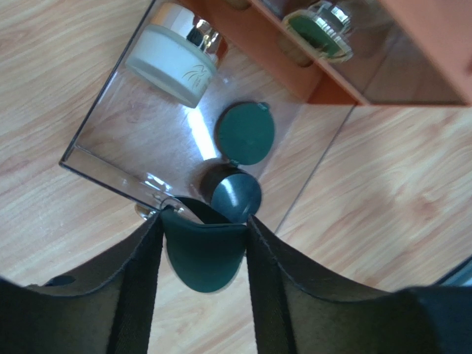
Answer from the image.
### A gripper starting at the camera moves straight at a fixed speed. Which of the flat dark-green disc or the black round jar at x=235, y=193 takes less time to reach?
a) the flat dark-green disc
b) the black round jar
a

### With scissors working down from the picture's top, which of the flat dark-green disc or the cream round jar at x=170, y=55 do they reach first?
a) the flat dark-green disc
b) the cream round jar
b

